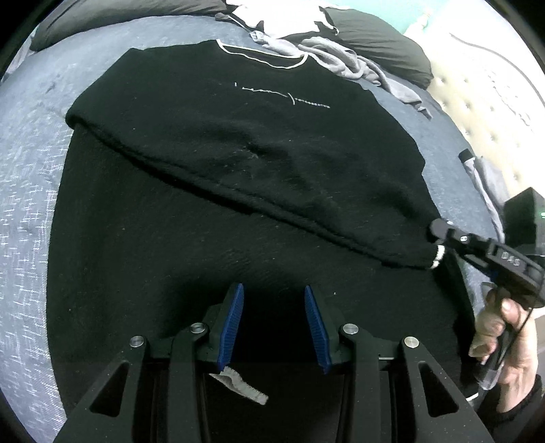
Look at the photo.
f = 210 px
[request] Give me the range from the camera to the spot at pixel <184, 256>. Use a full sentence.
[reply] Seen from the camera, the spot at pixel <184, 256> lies at a depth of 4.5 inches.
[request] The spot at pixel <441, 289>: more than 20 inches from the lens or not?
[reply] nope
[request] What distance is there between the spot at pixel <196, 149> and the spot at pixel <150, 238>? Use a full sentence.
[reply] The segment joining the spot at pixel <196, 149> and the spot at pixel <150, 238> has a length of 2.9 inches.
[request] Straight-line distance, the spot at pixel <441, 289> to the spot at pixel <342, 321>? Reply in plain English.
[reply] Straight-line distance, the spot at pixel <441, 289> to the spot at pixel <342, 321>: 7.4 inches.
[request] Which is farther away in this picture, the spot at pixel <297, 167> or the spot at pixel <150, 238>? Use a full sentence.
[reply] Of the two, the spot at pixel <297, 167> and the spot at pixel <150, 238>, the farther is the spot at pixel <297, 167>.
[request] Let me know how far beyond the spot at pixel <342, 321> the spot at pixel <196, 149> sits along the viewing direction. Use a full sentence.
[reply] Behind the spot at pixel <342, 321>, at a greater camera distance, sits the spot at pixel <196, 149>, by 2.2 inches.
[request] What's the depth of the spot at pixel <269, 197> in this frame? Use a full sentence.
[reply] From the look of it, the spot at pixel <269, 197> is 5.5 inches from the camera.
